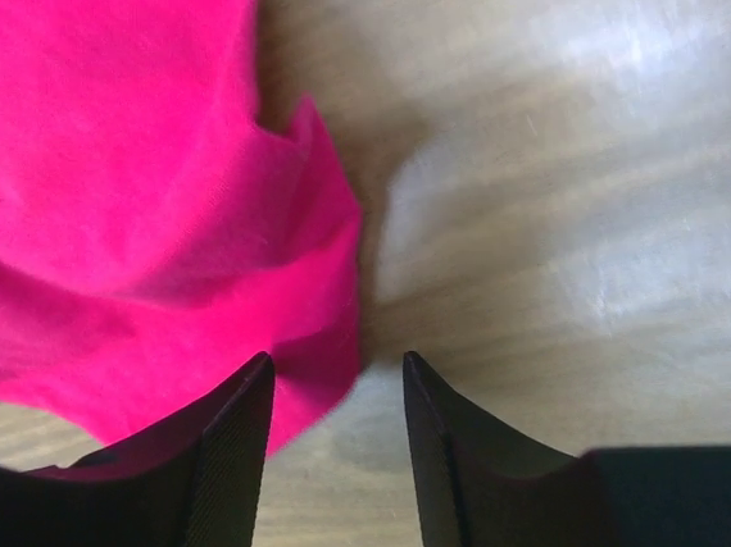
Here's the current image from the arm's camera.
Operator: Straight-line distance, gripper fingertips to the red cloth at 140,240? [centimeters] Number only.
Robot: 6.3
